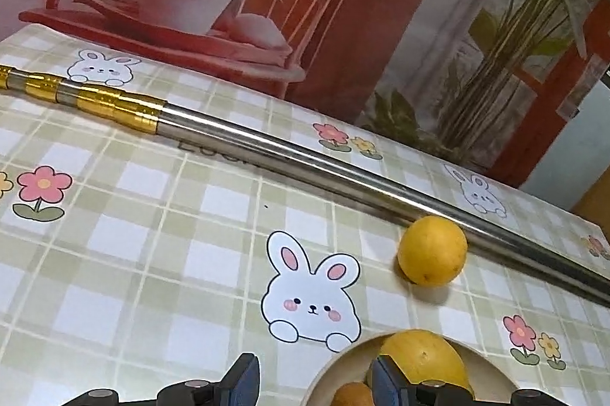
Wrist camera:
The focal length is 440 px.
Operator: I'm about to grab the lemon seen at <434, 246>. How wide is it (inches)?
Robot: Somewhere near 2.1 in.
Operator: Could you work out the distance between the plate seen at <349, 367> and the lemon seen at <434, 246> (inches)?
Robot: ~4.9 in
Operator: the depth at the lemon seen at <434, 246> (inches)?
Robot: Its depth is about 12.6 in.
